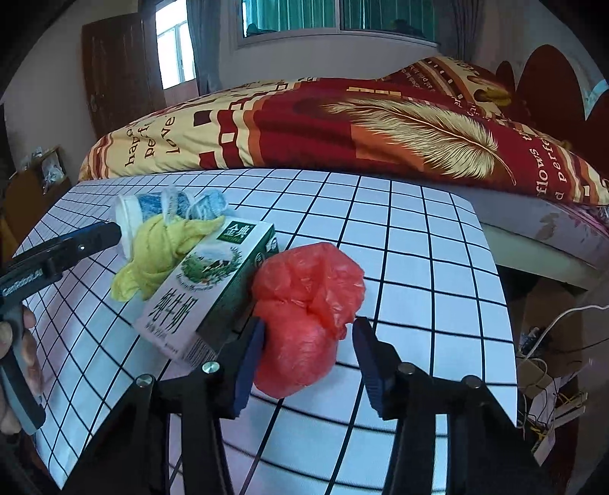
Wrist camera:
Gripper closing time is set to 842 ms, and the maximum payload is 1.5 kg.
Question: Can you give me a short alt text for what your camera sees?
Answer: A gripper reaches toward a few items on a checked tabletop, with a bed in the background.

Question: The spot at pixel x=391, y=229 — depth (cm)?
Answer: 23.3

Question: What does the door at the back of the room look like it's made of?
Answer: The door looks like it's made of dark brown wood.

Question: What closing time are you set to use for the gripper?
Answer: My gripper closing time is set to 842 ms.

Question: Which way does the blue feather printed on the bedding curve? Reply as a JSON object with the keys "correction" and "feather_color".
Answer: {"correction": "The large feather printed on the bedding is not blue", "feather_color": "gold"}

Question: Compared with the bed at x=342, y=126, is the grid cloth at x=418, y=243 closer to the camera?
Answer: Yes.

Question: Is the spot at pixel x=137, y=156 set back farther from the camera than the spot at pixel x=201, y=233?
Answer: Yes.

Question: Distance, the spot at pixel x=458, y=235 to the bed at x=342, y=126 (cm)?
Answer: 22.9

